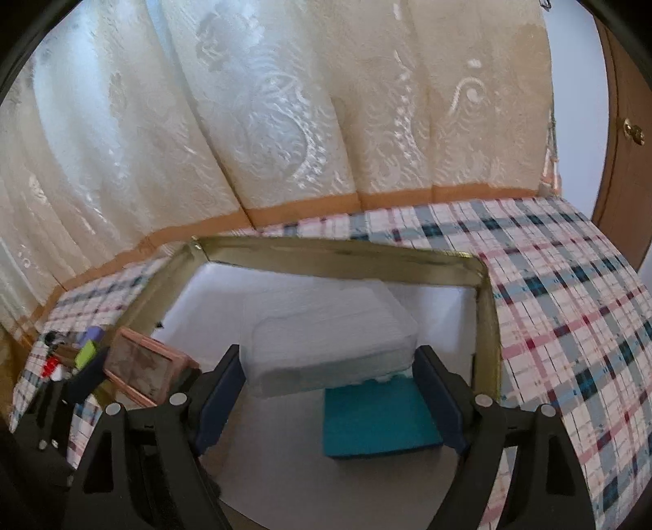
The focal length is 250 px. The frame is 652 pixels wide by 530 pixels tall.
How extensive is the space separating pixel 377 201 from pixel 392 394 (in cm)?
25.2

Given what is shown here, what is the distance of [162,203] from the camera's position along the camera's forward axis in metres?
0.296

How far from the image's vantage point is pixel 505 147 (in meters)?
0.237

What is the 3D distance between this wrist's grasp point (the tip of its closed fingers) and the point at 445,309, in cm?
9.9

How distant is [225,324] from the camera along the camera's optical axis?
0.689 feet

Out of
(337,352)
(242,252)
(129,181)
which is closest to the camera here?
(337,352)

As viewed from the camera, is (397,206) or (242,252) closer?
(242,252)

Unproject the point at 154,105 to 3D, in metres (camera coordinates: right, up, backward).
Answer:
(-0.197, 0.197, -0.177)

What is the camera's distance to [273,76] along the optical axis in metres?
0.183

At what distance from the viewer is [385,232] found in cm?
28.1

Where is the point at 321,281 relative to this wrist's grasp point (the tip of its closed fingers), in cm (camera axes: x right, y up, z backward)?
(-0.8, 3.6, -9.5)

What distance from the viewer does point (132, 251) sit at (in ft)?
1.082

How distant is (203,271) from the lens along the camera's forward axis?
0.873 ft

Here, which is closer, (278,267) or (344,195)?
(278,267)

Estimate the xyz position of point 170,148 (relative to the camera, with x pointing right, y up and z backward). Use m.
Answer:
(-0.192, 0.160, -0.226)

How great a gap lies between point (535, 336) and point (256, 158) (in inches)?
13.16

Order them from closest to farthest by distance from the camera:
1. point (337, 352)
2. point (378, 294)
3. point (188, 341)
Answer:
point (337, 352) < point (378, 294) < point (188, 341)

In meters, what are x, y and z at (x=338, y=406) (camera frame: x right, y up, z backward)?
(0.005, -0.063, -0.116)

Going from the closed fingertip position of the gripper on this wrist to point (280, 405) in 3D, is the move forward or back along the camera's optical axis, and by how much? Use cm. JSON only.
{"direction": "forward", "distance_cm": 2.2}

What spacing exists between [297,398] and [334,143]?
0.825 feet

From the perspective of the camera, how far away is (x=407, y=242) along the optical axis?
0.261 metres

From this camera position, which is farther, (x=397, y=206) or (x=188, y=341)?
(x=397, y=206)

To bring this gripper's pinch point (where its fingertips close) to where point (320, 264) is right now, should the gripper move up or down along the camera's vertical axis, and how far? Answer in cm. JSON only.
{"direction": "up", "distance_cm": 5.0}

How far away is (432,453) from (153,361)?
0.562 ft

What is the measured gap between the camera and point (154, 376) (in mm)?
111

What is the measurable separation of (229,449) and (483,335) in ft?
0.598

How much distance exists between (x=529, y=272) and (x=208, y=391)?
279 mm
